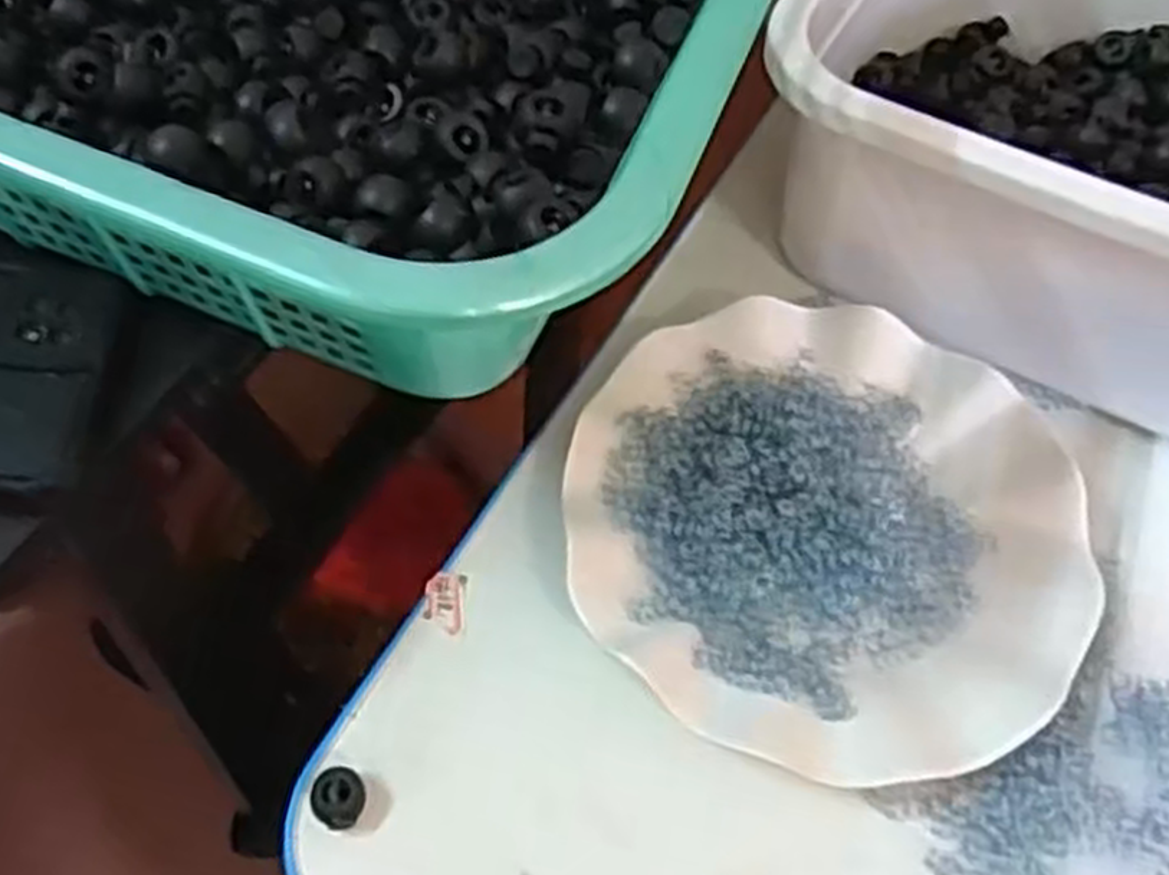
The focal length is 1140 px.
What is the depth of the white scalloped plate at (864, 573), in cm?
41.9
